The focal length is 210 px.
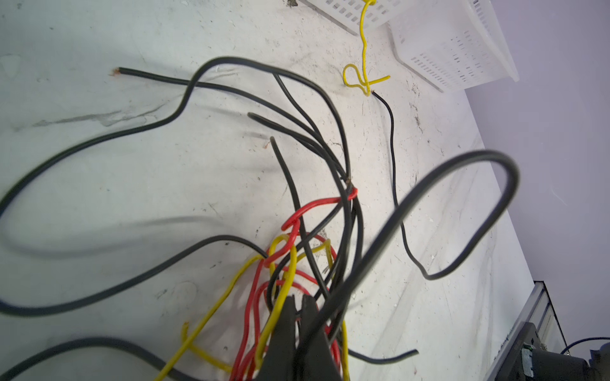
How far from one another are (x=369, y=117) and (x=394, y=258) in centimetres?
15.4

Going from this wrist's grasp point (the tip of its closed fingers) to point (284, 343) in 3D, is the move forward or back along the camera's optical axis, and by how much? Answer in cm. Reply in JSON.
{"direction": "back", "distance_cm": 2.7}

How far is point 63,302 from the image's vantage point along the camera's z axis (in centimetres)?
8.8

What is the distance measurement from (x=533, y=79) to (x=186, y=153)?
783 millimetres

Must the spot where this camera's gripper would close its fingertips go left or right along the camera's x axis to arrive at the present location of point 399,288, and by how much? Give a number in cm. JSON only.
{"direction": "right", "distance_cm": 9.9}

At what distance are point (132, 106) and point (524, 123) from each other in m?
0.779

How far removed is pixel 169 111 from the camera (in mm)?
131

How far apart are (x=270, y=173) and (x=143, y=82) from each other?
0.091m

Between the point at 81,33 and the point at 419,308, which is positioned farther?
the point at 419,308

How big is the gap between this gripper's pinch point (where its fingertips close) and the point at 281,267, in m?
0.031

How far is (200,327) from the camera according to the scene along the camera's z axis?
112 millimetres

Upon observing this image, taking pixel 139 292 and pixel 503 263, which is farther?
pixel 503 263

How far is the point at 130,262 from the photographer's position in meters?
0.104

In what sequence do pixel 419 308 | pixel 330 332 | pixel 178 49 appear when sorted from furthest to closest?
pixel 419 308 → pixel 178 49 → pixel 330 332

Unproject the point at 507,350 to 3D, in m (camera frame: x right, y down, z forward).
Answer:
(0.303, 0.222, 0.312)

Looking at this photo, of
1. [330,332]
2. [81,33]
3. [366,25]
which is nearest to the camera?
[330,332]

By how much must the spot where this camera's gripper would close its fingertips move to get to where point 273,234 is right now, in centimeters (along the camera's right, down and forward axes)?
(-1.8, -2.0, 5.5)

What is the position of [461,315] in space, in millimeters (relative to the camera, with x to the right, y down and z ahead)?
(202, 148, 266)

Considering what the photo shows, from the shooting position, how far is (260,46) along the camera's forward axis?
18.8 centimetres

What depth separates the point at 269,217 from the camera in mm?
151

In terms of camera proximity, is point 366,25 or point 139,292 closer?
point 139,292

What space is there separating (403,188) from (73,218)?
0.284 meters

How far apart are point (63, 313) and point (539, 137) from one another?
31.89 inches

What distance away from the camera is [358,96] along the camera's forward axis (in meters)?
0.259

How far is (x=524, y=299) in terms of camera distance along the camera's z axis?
0.414 meters

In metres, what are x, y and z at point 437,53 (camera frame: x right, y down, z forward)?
(0.210, -0.191, 0.327)

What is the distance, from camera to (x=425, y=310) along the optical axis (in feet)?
0.738
